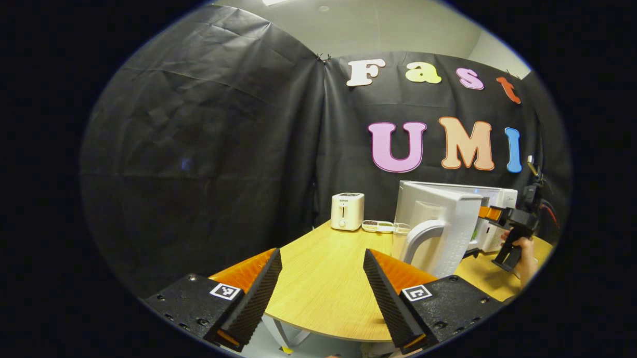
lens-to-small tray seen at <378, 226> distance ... 65.9 cm
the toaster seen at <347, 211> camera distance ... 64.2 cm
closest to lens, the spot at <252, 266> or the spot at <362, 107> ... the spot at <252, 266>
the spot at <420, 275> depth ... 7.9 cm
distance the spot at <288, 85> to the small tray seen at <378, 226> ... 88.4 cm
